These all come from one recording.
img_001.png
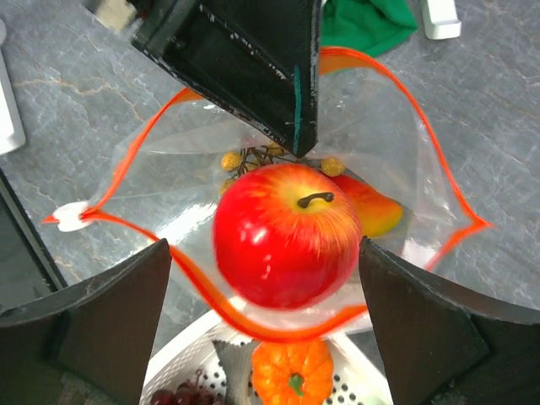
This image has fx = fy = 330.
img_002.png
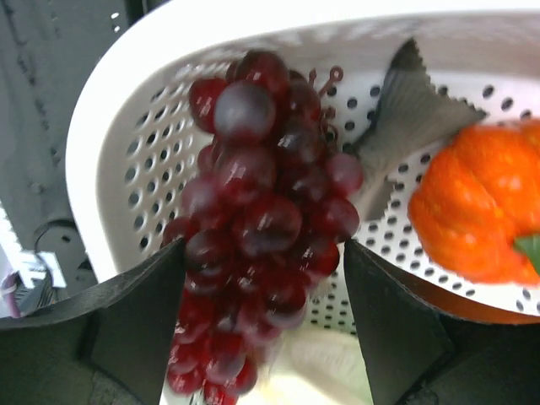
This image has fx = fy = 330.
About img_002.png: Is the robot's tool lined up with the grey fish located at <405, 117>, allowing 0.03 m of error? no
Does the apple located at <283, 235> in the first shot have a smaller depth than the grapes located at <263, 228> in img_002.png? no
